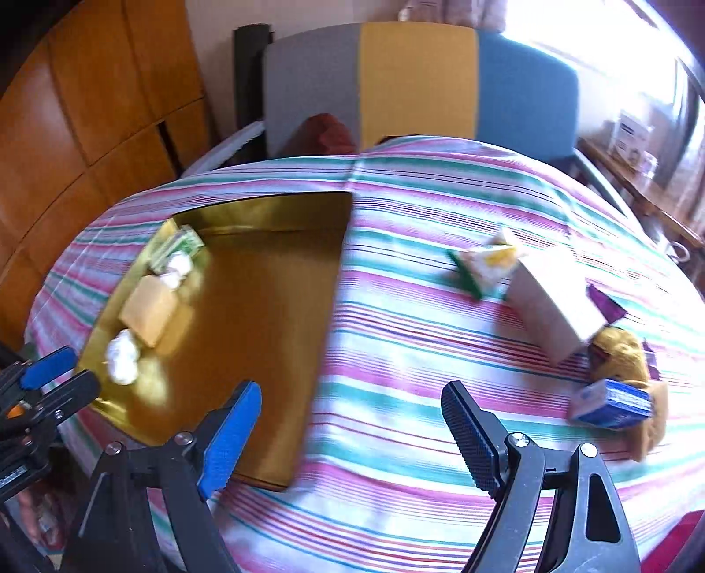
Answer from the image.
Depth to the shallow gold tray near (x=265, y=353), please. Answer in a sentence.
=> Its depth is about 23.2 cm.
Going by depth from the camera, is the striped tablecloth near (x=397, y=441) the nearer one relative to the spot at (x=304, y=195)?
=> Yes.
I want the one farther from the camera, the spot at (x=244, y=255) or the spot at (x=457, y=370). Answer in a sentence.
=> The spot at (x=244, y=255) is the farther one.
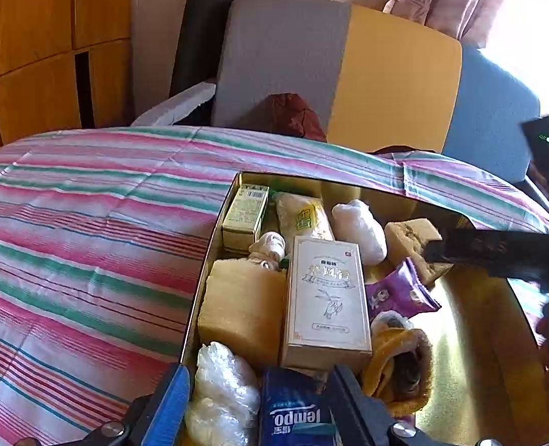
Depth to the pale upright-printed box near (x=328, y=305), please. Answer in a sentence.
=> Its depth is about 18.9 cm.
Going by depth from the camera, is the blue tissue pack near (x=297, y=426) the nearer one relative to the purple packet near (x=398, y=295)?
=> Yes.
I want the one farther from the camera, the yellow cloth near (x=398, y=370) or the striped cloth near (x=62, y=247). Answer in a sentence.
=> The striped cloth is the farther one.
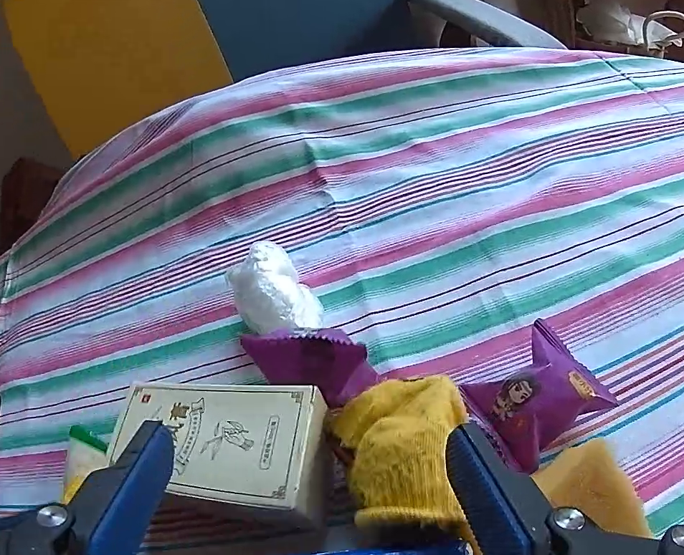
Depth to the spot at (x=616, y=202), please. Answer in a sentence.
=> Its depth is about 26.0 cm.
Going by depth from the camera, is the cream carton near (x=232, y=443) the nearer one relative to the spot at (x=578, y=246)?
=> Yes.
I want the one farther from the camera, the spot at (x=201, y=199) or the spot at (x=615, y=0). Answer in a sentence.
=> The spot at (x=615, y=0) is the farther one.
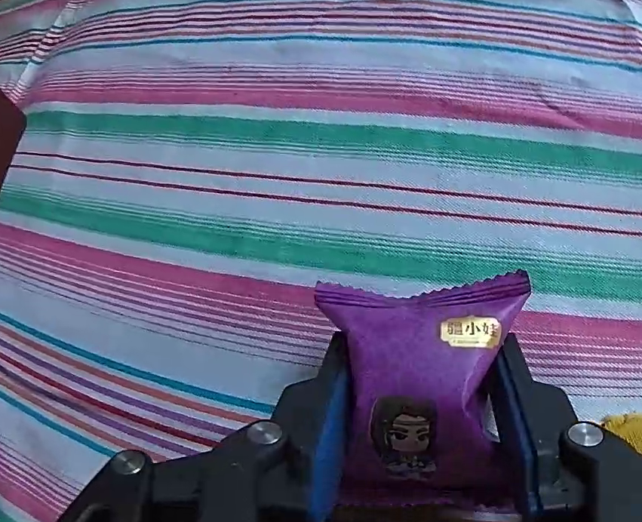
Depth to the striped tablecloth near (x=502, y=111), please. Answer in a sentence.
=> Its depth is about 15.7 cm.
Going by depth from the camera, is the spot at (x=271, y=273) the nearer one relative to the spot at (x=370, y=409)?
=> No.
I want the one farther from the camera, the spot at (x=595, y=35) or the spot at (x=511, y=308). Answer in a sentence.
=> The spot at (x=595, y=35) is the farther one.
